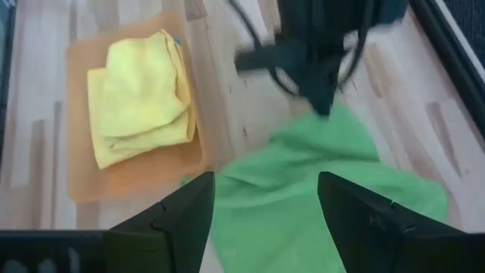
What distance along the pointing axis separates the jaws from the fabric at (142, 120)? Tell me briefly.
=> Roughly 23.7 centimeters.
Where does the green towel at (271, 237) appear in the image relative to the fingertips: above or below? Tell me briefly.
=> In the image, the green towel at (271, 237) is below the fingertips.
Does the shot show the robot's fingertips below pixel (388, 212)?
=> No.
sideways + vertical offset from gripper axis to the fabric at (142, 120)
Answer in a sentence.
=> The alignment correction needed for the fabric at (142, 120) in the tool frame is 15.5 centimeters to the left and 4.3 centimeters down.
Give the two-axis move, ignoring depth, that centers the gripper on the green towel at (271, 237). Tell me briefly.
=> About 2.5 centimeters to the right and 17.6 centimeters down.
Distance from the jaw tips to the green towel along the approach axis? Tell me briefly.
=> About 15.5 centimeters.
